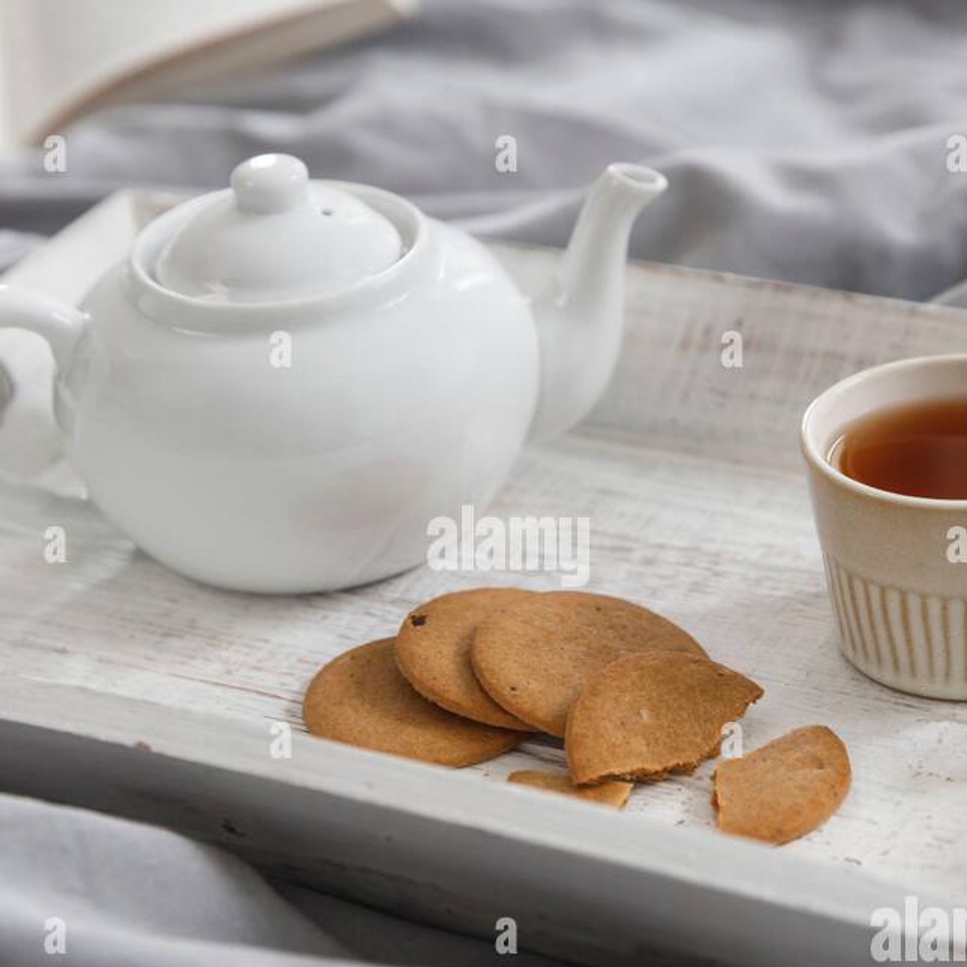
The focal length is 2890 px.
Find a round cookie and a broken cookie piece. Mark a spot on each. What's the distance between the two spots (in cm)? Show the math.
Round cookie: at (564, 648), depth ≈ 85.6 cm
Broken cookie piece: at (651, 716), depth ≈ 82.8 cm
Offset across the image ≈ 3.1 cm
Depth offset = 85.6 − 82.8 = 2.8 cm
Total distance = √(offset across the image² + depth offset²) = √(3.1² + 2.8²) = 4.2 cm
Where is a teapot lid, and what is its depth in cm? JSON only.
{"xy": [275, 239], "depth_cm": 85.6}
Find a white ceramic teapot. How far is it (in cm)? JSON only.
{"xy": [300, 378], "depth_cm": 85.3}
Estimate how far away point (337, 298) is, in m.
0.85
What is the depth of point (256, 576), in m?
0.90
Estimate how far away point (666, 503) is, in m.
0.97
